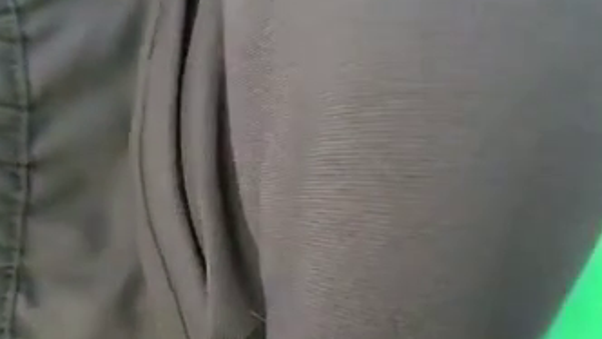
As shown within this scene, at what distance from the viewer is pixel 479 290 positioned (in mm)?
69

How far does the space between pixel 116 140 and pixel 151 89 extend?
0.072 feet

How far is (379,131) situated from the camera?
0.243 ft

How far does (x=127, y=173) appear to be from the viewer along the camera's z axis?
181 mm

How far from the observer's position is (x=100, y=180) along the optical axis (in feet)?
0.604

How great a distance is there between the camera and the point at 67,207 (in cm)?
18.4

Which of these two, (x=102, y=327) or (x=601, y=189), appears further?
(x=102, y=327)

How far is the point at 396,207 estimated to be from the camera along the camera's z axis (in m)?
0.071

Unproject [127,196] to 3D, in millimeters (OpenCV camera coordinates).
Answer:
(-54, 9, 180)

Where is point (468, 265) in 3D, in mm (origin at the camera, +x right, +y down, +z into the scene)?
(19, 11, 69)

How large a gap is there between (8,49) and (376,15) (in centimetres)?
15.7

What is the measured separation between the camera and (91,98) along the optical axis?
187 millimetres

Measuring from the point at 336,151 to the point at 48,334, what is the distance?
144 mm

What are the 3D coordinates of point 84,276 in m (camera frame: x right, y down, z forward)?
(-0.069, 0.034, 0.179)

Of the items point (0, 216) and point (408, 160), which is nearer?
point (408, 160)

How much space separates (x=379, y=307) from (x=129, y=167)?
129 mm

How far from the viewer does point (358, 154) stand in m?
0.074

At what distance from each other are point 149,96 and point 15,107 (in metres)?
0.050

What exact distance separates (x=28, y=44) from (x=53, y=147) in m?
0.035

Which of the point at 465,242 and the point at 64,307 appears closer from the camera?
the point at 465,242

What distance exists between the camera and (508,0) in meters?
0.073
